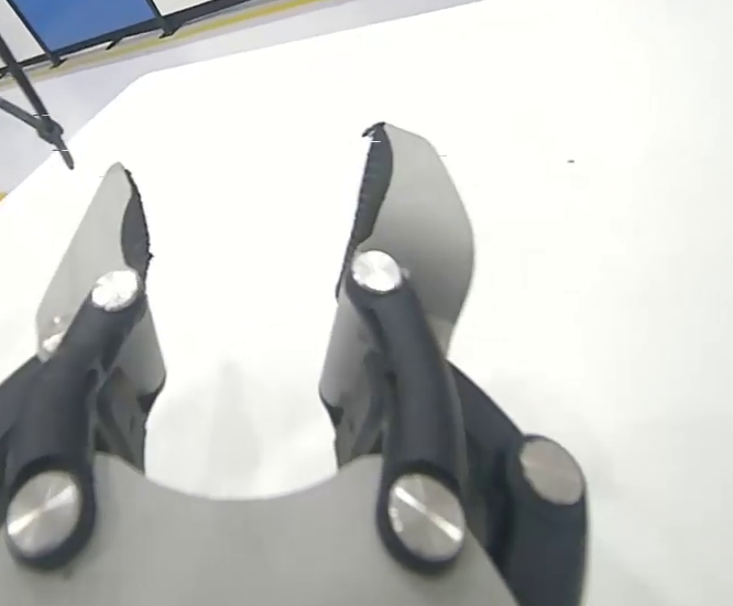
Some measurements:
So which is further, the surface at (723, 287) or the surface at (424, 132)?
The surface at (424, 132).
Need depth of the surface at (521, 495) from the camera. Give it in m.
About 0.080 meters.
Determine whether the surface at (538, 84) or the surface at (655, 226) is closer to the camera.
The surface at (655, 226).
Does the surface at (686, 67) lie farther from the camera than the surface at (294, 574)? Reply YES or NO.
YES.
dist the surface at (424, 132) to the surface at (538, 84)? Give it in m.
About 0.076 meters.
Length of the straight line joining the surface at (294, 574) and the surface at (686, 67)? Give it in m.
About 0.336 meters.
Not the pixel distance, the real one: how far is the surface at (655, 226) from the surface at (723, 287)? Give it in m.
About 0.035 meters.
